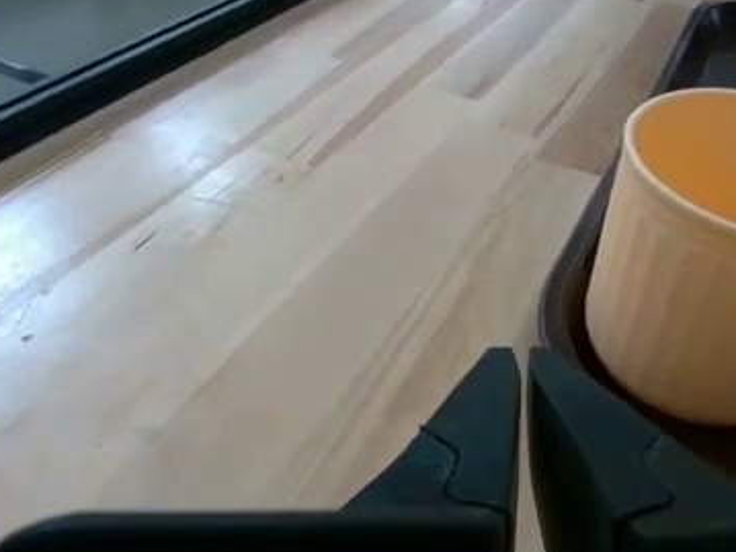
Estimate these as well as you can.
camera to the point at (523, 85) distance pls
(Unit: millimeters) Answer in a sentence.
The point at (523, 85) lies at roughly 419 mm from the camera.
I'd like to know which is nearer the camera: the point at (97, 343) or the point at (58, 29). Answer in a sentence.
Of the two, the point at (97, 343) and the point at (58, 29), the one nearest the camera is the point at (97, 343).
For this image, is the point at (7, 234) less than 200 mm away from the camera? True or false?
false
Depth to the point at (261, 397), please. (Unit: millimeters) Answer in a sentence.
The camera sees the point at (261, 397) at a depth of 244 mm.
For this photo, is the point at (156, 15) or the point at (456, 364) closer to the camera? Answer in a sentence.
Out of the point at (156, 15) and the point at (456, 364), closest to the camera is the point at (456, 364).
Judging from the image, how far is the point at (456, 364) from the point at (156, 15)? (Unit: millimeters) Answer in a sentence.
The distance from the point at (456, 364) to the point at (156, 15) is 2821 mm.
